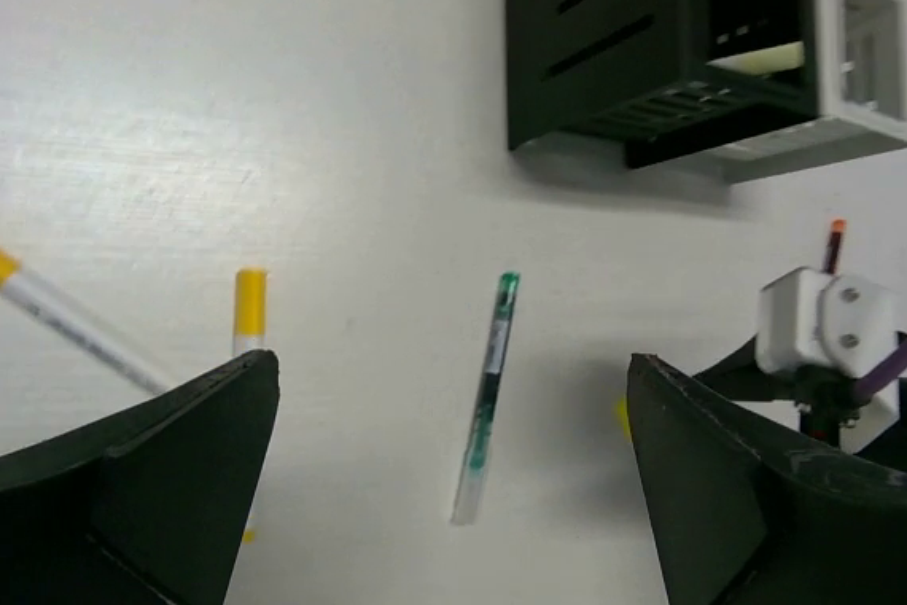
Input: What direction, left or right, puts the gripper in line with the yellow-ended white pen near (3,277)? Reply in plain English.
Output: Measured against the claw, the yellow-ended white pen near (3,277) lies left.
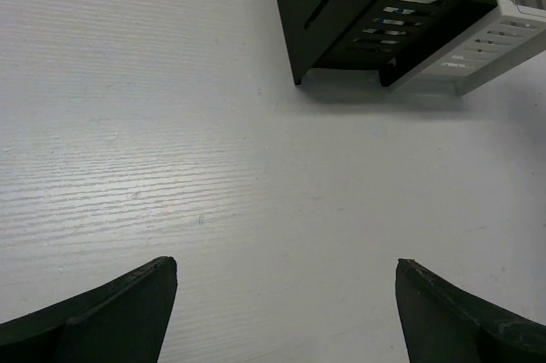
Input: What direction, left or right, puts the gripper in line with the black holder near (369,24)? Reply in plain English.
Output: Measured against the claw, the black holder near (369,24) lies right.
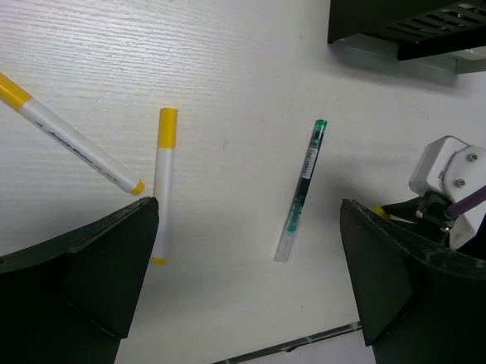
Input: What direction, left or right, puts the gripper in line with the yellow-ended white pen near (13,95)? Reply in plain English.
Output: Measured against the claw, the yellow-ended white pen near (13,95) lies left.
